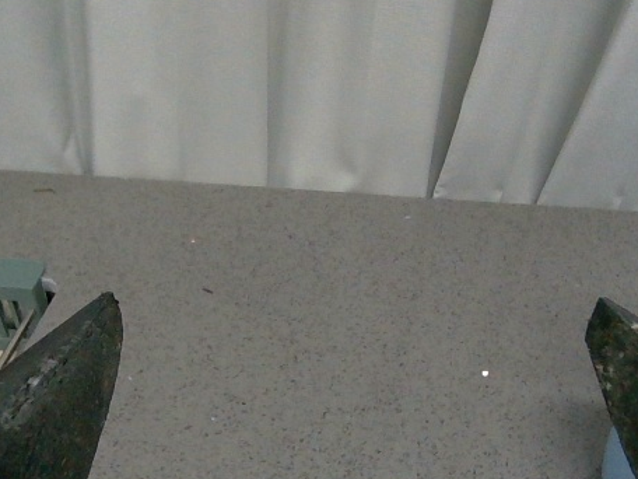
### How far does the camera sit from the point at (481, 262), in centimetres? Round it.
58 cm

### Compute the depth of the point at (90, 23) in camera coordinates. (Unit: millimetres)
559 mm

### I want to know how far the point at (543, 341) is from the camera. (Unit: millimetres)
497 mm

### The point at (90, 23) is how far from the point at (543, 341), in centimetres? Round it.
54 cm

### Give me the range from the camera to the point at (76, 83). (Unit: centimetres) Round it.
61 cm

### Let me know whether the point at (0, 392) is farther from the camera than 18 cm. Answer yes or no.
No

